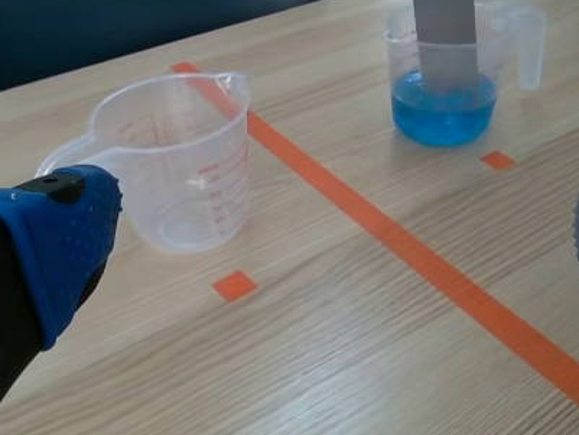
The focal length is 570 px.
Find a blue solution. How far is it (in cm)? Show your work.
Pixel: (448, 119)
Edges: (392, 106), (491, 112)
Apparent size = √((491 − 392)² + (112 − 106)²) = 99 px
Actual size ≈ 7.3 cm
Depth = focal length × actual size / apparent size = 570 × 7.3 / 99 = 42.0 cm
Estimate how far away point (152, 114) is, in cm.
36.6
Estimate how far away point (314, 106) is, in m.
0.505
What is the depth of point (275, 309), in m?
0.314
